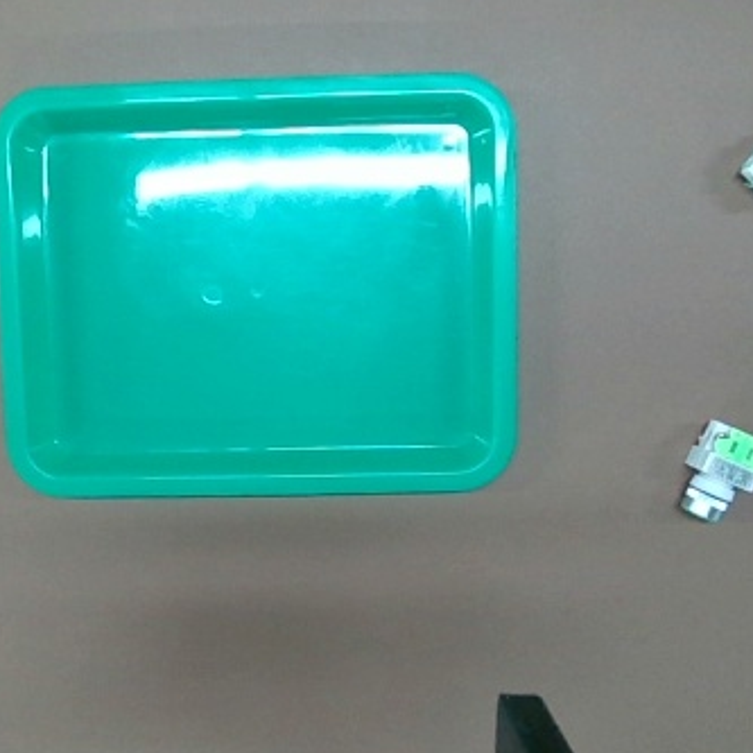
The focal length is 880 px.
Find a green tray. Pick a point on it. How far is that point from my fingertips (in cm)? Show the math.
Where the fingertips would meet: at (241, 714), depth ~ 16.4 cm
Green tray: at (256, 98), depth ~ 55.0 cm
Ahead = object depth - fingertip depth = 55.0 - 16.4 = 38.6 cm
Right of the fingertips ~ -1.5 cm
Down from the fingertips ~ -24.1 cm
Straight-line distance = sqrt(ahead**2 + right**2 + down**2) = sqrt(38.6**2 + (-1.5)**2 + (-24.1)**2) = 45.5 cm
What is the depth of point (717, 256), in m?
0.572
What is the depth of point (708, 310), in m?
0.576
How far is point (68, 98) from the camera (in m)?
0.555
